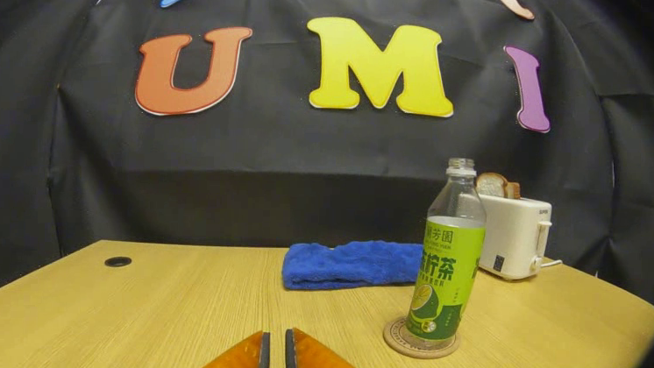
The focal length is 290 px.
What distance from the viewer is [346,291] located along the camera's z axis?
368 mm

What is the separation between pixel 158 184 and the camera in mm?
527

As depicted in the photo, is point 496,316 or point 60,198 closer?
point 496,316

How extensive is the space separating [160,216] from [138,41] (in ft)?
1.92

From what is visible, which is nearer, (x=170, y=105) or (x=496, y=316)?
(x=496, y=316)

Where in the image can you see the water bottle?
(447,268)

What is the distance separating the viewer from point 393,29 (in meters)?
0.60

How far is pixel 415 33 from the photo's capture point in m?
0.60

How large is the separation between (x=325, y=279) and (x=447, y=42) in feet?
2.37

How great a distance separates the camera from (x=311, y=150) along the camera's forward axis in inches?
22.28

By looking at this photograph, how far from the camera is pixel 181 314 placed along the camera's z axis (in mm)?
249

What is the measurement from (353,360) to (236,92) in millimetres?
598

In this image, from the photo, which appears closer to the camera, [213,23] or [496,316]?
[496,316]

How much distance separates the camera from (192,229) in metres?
0.54

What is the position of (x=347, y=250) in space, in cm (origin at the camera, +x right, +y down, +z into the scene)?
(3.7, 12.4, 45.2)

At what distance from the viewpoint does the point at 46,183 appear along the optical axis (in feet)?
1.46

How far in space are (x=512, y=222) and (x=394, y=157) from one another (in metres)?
0.28

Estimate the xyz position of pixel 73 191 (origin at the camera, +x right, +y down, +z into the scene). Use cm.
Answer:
(-65.7, -0.5, 50.5)
